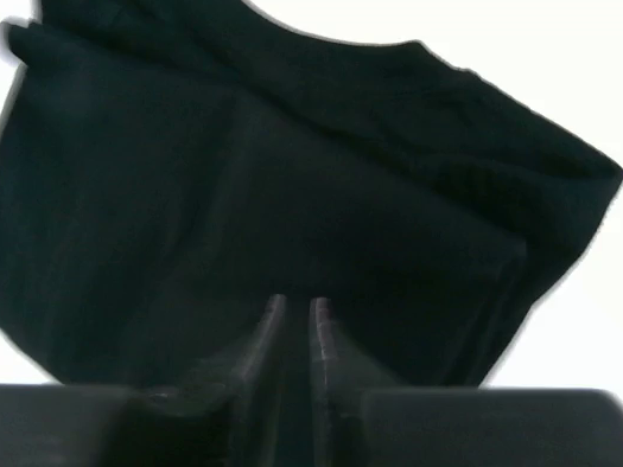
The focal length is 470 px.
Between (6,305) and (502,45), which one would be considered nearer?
(502,45)

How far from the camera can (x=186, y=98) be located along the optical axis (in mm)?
245

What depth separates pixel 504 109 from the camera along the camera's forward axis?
20.0 centimetres

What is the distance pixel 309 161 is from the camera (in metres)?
0.221

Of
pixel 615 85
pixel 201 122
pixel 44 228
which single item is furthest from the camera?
pixel 44 228

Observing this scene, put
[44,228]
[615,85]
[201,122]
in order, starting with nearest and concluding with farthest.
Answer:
1. [615,85]
2. [201,122]
3. [44,228]

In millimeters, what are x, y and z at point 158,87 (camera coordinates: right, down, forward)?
(-81, -77, 249)

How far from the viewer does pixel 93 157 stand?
263mm

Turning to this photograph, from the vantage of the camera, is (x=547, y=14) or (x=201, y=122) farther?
(x=201, y=122)

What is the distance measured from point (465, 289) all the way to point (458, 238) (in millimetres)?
23

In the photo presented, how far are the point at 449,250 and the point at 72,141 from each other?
216 millimetres

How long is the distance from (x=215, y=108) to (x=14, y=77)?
0.515 ft

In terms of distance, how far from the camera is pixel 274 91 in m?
0.235

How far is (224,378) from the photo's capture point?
0.290 feet

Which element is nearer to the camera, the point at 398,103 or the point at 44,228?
the point at 398,103

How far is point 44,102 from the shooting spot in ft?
0.908

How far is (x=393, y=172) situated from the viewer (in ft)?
0.691

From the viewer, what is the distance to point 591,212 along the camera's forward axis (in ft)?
0.609

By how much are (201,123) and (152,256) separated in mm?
75

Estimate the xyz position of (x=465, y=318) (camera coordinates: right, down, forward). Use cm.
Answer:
(6.8, 3.7, 20.2)

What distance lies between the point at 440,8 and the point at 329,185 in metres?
0.094

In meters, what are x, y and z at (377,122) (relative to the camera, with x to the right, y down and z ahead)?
(0.031, -0.051, 0.218)
